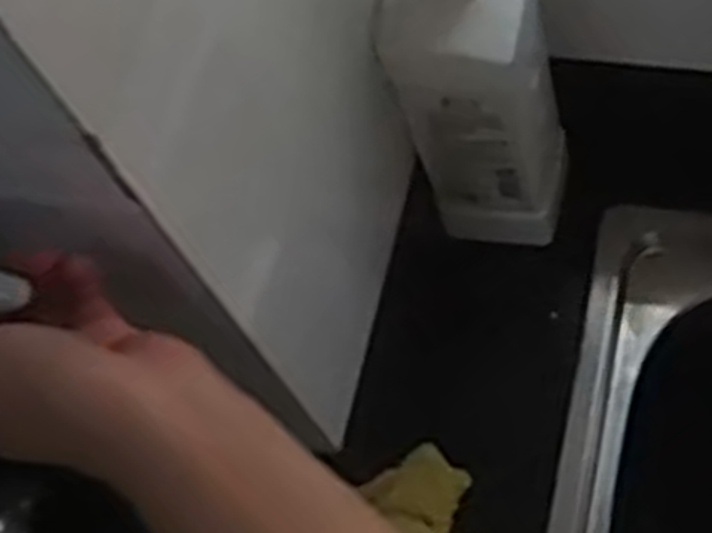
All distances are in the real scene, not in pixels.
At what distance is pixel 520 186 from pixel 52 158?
333 millimetres

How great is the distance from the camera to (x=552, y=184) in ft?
2.553

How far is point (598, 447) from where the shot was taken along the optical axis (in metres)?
0.760

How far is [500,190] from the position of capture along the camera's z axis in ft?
2.511

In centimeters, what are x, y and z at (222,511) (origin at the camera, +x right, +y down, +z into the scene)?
(-4.3, 8.3, 41.9)

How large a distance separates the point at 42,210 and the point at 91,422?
13.0 centimetres

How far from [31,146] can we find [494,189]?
337 millimetres

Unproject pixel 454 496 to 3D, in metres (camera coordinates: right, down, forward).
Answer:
(0.059, 0.143, 0.742)

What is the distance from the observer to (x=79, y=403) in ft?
1.368

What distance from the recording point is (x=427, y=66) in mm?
700

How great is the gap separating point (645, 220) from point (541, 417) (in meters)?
0.152

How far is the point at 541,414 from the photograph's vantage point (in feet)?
2.612

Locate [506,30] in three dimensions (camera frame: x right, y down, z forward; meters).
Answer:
(0.082, -0.127, 0.661)

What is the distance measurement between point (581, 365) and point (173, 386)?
419 mm

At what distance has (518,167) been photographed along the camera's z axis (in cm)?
74.2

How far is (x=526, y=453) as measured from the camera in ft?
2.597

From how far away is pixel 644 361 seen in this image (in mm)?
798
